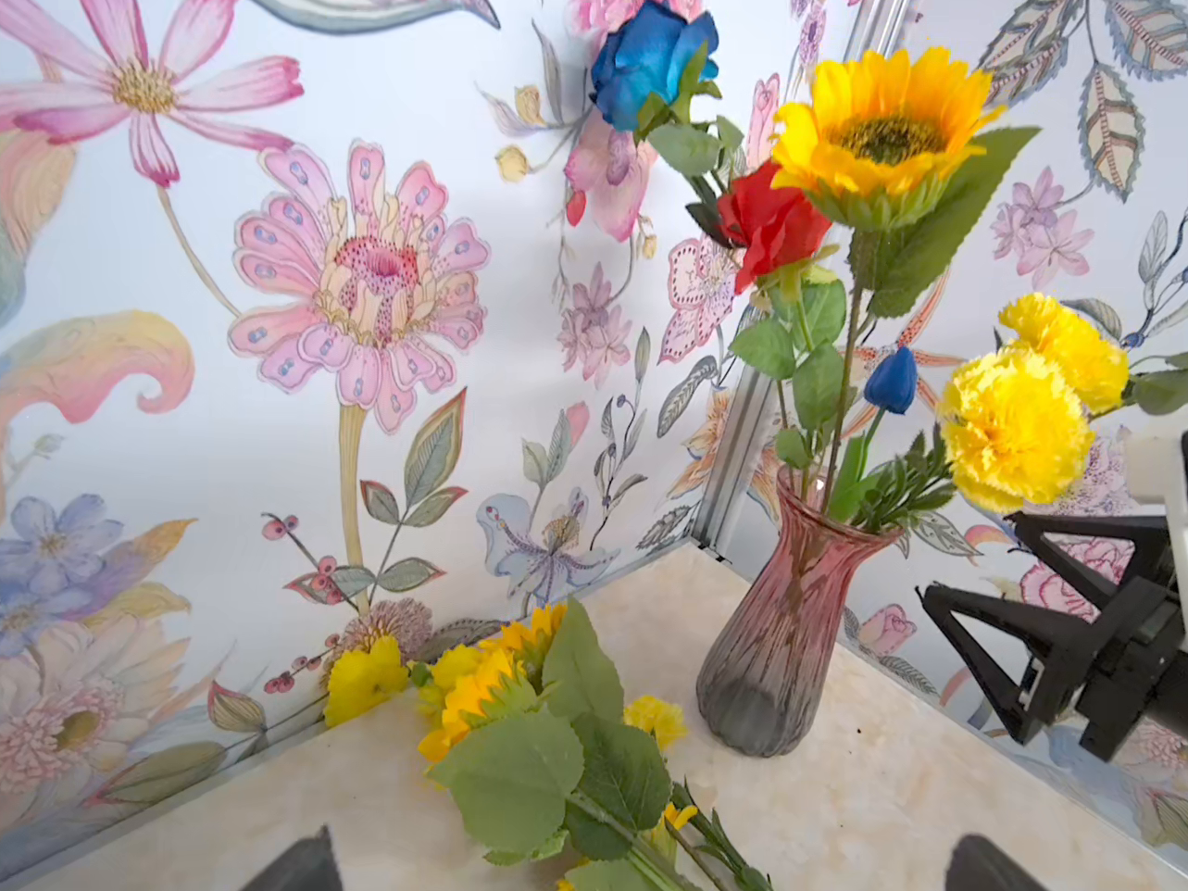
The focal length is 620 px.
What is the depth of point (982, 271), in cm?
60.0
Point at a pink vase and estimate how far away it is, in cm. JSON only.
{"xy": [760, 681], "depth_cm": 50.0}
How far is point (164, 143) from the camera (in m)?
0.253
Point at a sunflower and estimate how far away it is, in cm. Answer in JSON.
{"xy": [871, 148], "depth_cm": 25.9}
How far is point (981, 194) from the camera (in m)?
0.257
